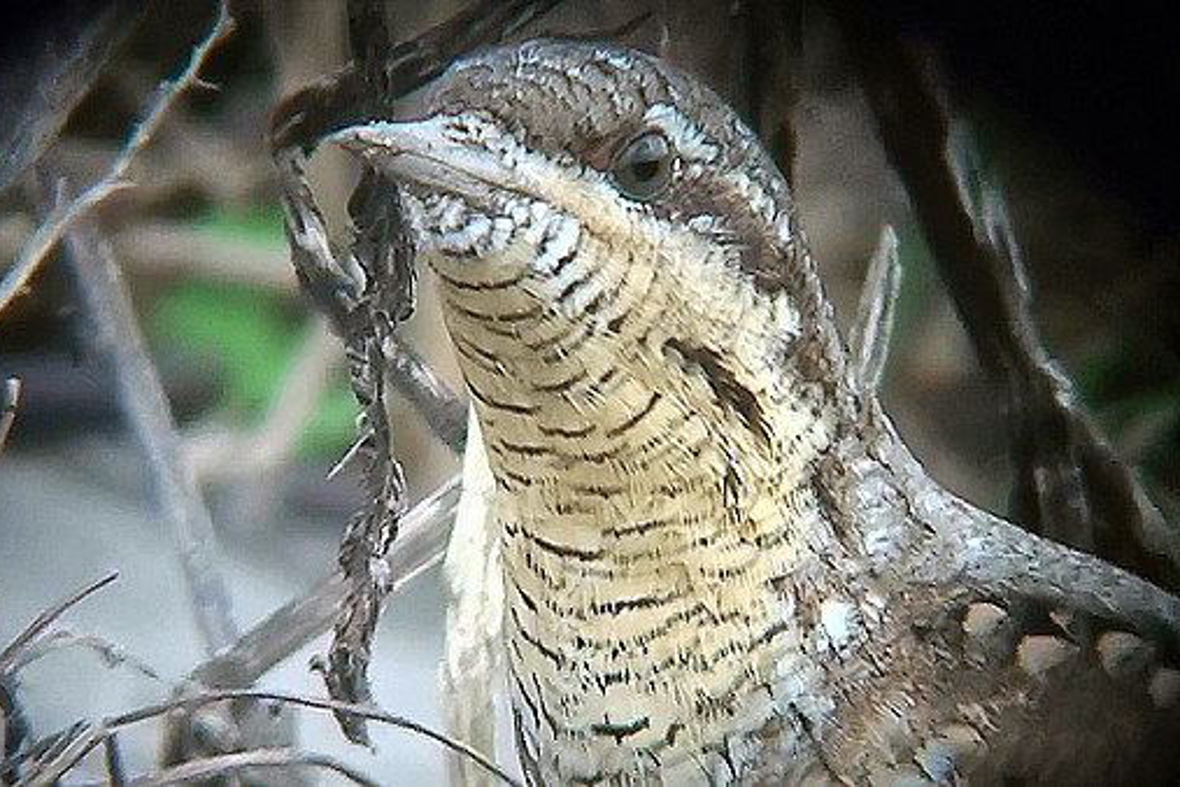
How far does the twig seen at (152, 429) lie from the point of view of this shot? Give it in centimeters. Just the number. 19.5
